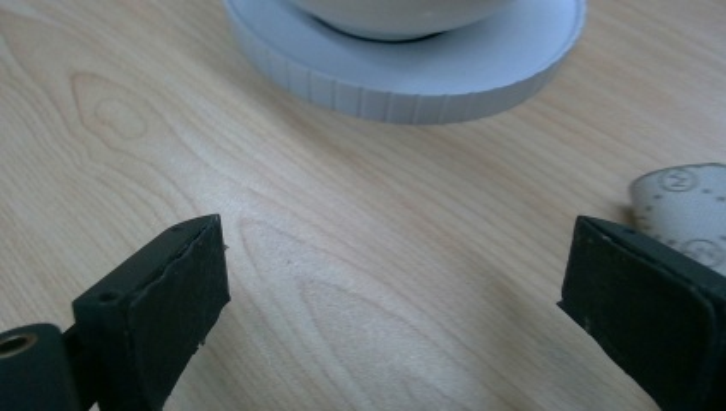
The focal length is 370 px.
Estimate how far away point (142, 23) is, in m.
0.163
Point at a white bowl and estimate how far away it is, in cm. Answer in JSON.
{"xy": [391, 21], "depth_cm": 12.2}
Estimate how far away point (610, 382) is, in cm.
10.3
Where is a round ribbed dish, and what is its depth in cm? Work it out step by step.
Location: (449, 77)
Edges: (252, 61), (559, 61)
Size in the image = 559 − 252 = 307 px
Real size ≈ 12.3 cm
Distance from the camera = focal length × real size ÷ size in the image = 370 × 12.3 ÷ 307 = 14.8 cm
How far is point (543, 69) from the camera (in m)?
0.144
